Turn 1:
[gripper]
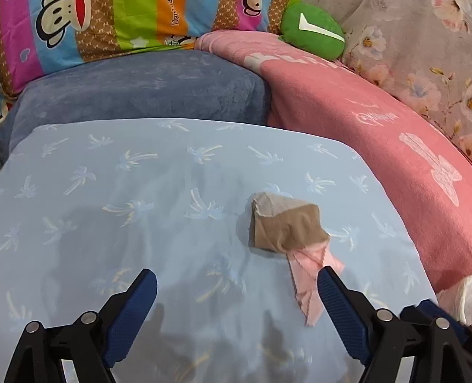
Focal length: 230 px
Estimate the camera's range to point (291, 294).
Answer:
191 millimetres
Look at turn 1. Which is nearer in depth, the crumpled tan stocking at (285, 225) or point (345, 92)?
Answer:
the crumpled tan stocking at (285, 225)
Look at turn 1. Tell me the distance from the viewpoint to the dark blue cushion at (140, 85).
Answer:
468 millimetres
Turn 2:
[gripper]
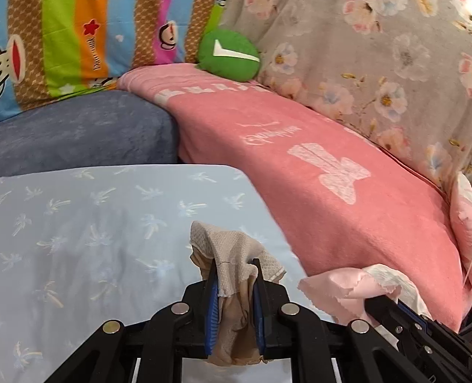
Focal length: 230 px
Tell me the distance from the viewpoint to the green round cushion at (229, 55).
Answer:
1056 millimetres
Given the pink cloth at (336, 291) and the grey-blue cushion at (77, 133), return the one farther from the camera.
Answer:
the grey-blue cushion
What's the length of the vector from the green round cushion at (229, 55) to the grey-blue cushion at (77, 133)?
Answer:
873 millimetres
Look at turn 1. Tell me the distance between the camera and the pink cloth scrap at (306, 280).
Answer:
200 millimetres
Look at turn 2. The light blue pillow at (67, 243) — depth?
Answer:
267 millimetres
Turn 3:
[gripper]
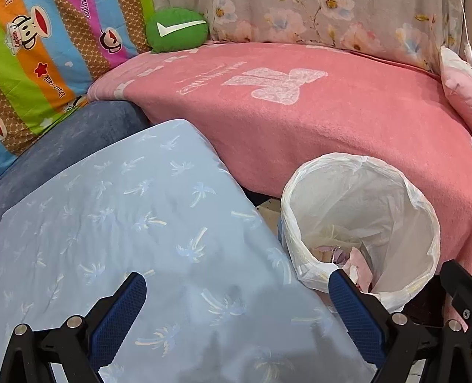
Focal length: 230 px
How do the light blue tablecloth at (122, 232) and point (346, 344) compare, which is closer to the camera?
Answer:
point (346, 344)
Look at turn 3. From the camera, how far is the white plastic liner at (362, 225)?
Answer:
414 millimetres
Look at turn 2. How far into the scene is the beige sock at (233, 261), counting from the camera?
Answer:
103 millimetres
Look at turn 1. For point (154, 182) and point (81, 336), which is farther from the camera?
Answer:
point (154, 182)
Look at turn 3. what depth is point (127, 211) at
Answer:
344 millimetres
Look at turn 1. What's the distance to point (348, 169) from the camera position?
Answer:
356 millimetres
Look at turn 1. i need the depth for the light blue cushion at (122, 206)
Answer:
223 millimetres
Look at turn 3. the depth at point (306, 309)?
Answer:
211 millimetres
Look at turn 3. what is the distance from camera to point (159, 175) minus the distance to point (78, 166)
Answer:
-74 millimetres
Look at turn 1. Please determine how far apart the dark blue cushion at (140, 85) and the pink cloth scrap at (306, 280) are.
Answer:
527 millimetres
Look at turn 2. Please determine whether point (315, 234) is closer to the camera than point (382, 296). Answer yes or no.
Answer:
no
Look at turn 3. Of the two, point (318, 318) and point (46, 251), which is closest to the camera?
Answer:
point (318, 318)
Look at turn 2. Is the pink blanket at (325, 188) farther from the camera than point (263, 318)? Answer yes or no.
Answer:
yes
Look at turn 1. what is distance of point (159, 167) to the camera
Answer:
273 millimetres
